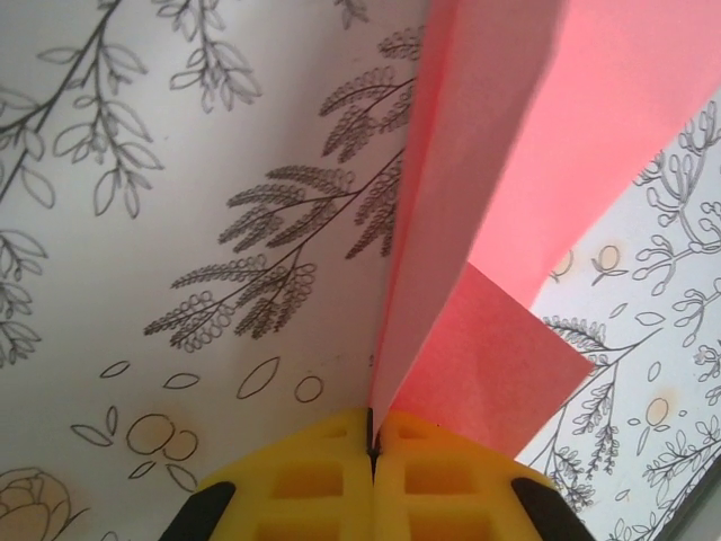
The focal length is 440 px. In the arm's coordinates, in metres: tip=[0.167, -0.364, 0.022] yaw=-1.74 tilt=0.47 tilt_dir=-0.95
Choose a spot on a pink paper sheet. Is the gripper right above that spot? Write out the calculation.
Pink paper sheet: pixel (484, 380)
Spot straight below the gripper: (361, 416)
Error right in the image ≈ 0.021 m
Error up in the image ≈ 0.011 m
Image right, in the arm's axes = (cos(yaw), sin(yaw)) = (cos(-1.74), sin(-1.74)) = (-0.168, -0.986)
Image up, in the arm's axes = (-sin(yaw), cos(yaw)) = (0.986, -0.168)
Move = error right × image right + error up × image up = 0.021 × (-0.168, -0.986) + 0.011 × (0.986, -0.168) = (0.007, -0.023) m
Target = tip + move = (0.167, -0.364) + (0.007, -0.023) = (0.174, -0.387) m
Distance to move = √(0.007² + (-0.023)²) = 0.024 m
Lined up (within 0.02 m)? 0.024 ≥ 0.02, so no
